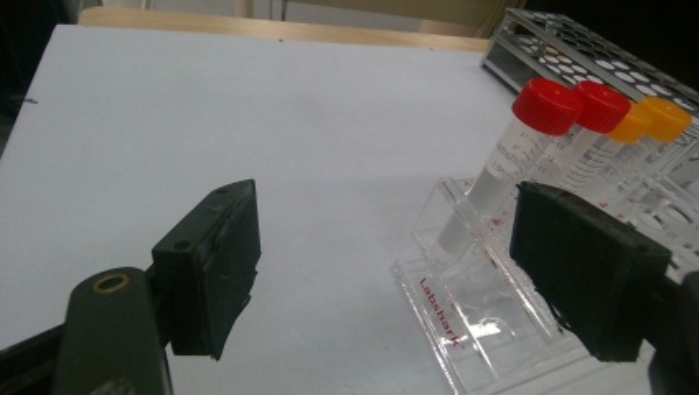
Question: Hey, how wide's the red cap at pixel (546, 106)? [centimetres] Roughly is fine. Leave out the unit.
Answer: 2

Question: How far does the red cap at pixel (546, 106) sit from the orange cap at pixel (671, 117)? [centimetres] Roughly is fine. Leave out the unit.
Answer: 8

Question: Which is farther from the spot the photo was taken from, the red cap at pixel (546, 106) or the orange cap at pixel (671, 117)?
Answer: orange cap

